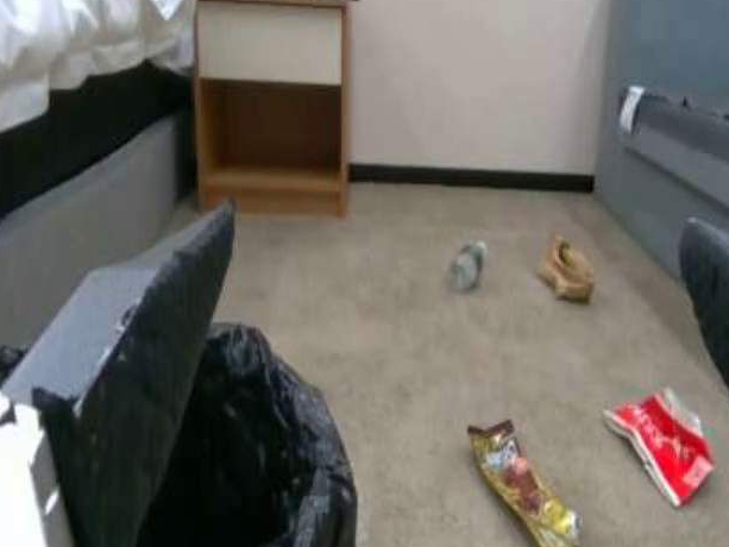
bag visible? yes
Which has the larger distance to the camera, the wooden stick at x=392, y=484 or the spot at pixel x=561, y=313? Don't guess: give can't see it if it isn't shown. can't see it
